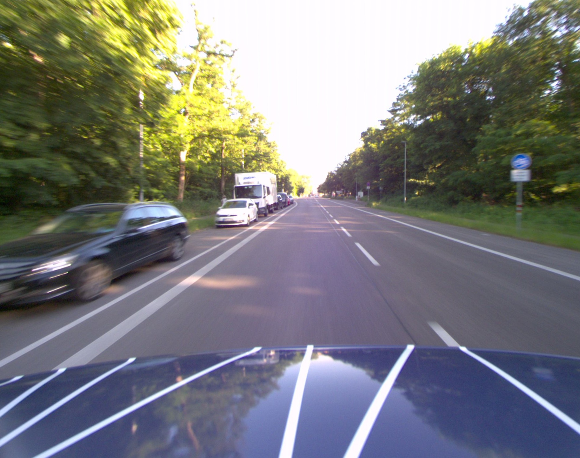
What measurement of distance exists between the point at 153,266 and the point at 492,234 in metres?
12.8

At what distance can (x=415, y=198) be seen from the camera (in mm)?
35249

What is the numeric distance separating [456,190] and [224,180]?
27.0m

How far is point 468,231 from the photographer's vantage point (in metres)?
13.5

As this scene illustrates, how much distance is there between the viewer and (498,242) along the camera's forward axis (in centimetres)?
1038

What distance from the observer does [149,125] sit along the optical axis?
1257 cm

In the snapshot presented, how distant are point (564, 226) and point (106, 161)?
68.5 ft

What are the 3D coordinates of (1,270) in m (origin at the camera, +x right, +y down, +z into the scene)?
(-3.77, 0.52, 4.28)

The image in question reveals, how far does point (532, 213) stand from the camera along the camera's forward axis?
16.9 m

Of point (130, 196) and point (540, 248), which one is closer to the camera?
point (540, 248)

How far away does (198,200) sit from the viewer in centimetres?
3050

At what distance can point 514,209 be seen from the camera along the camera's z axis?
18.7 meters

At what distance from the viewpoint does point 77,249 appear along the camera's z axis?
5.00 metres

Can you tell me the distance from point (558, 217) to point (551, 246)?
7.55 m

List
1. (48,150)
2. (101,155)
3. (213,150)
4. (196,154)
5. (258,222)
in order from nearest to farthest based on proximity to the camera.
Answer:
(48,150) → (101,155) → (258,222) → (196,154) → (213,150)

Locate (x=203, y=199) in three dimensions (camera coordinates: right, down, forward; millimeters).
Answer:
(-9114, -3290, 32205)

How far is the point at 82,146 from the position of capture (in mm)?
12723

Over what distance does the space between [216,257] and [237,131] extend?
1868 centimetres

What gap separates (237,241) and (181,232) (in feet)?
11.0

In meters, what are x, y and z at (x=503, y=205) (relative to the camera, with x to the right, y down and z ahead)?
(15.70, -1.71, 20.61)

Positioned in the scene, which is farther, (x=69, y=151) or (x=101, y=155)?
(x=69, y=151)

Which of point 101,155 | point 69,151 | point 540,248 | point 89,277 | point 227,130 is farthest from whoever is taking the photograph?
point 227,130

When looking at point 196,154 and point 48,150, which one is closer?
point 48,150
